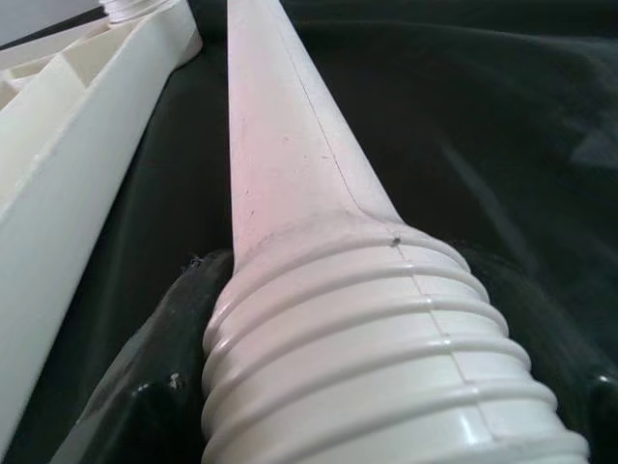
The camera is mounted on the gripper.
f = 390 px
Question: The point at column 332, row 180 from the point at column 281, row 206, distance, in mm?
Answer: approx. 11 millimeters

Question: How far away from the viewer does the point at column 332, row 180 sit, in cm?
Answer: approx. 7.8 centimeters

